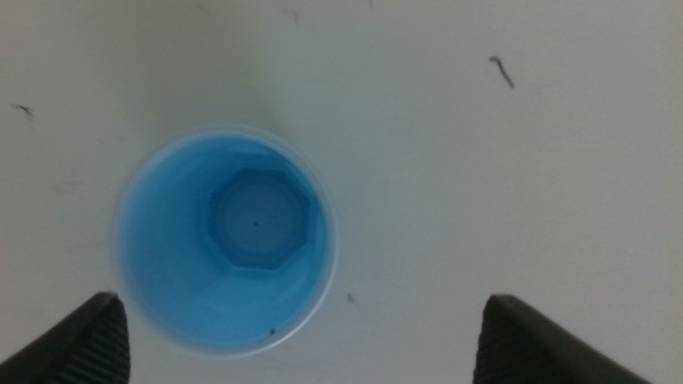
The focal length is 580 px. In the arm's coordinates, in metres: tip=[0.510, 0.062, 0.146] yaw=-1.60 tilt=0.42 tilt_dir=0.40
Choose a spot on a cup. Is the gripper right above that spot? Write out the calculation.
Cup: at (225, 239)
Going straight down, the gripper lands at: (345, 257)
Error right in the image ≈ -0.053 m
Error up in the image ≈ 0.007 m
Image right, in the arm's axes = (cos(yaw), sin(yaw)) = (cos(-1.60), sin(-1.60)) = (-0.029, -1.000)
Image up, in the arm's axes = (-sin(yaw), cos(yaw)) = (1.000, -0.029)
Move = error right × image right + error up × image up = -0.053 × (-0.029, -1.000) + 0.007 × (1.000, -0.029) = (0.009, 0.053) m
New position = tip + move = (0.510, 0.062) + (0.009, 0.053) = (0.519, 0.115) m
Distance to move = √(0.009² + 0.053²) = 0.054 m
Lined up (within 0.02 m)? 0.054 ≥ 0.02, so no
